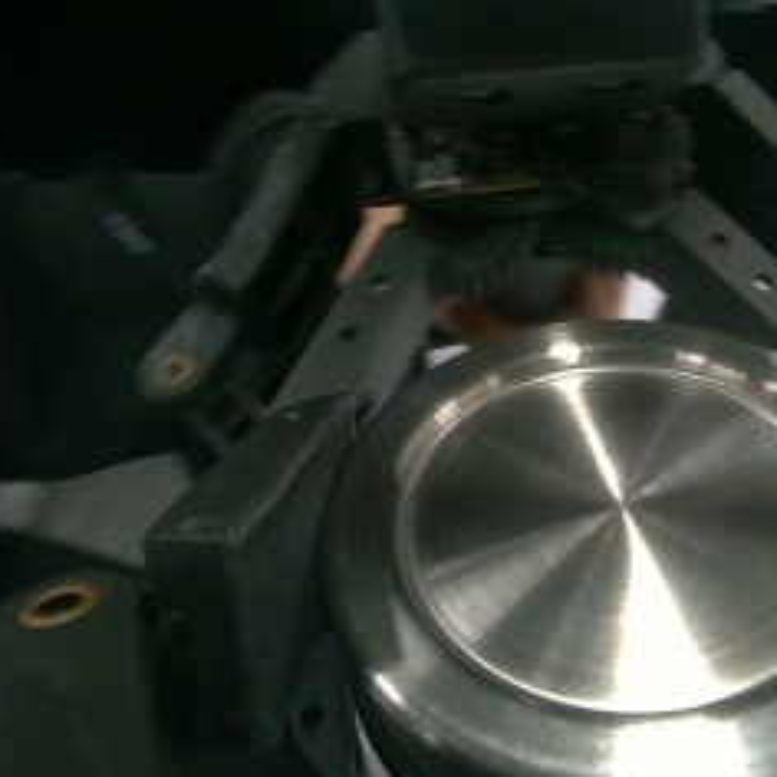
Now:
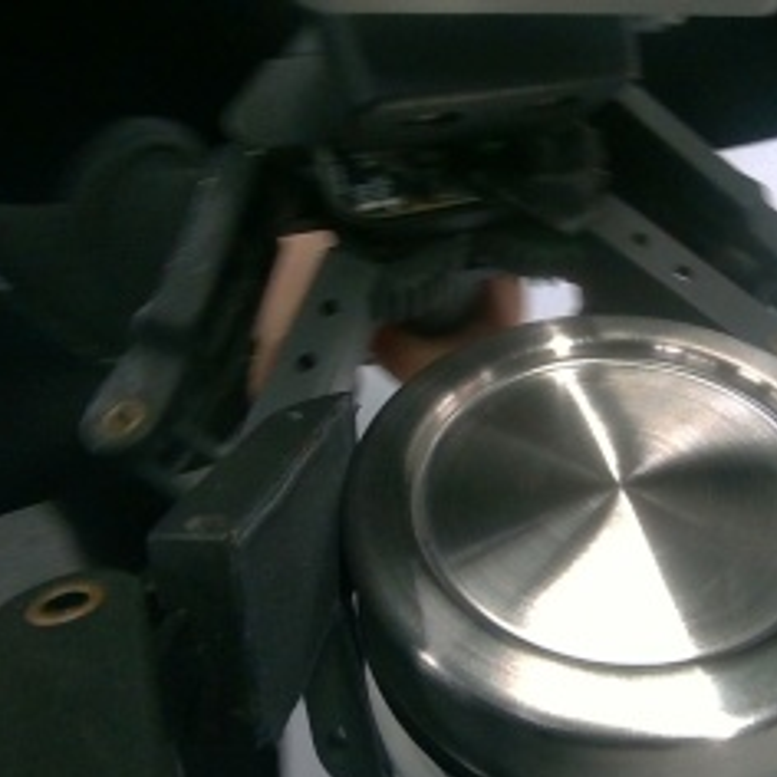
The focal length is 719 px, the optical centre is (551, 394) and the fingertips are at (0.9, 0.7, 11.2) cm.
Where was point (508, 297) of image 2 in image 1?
[601, 288]
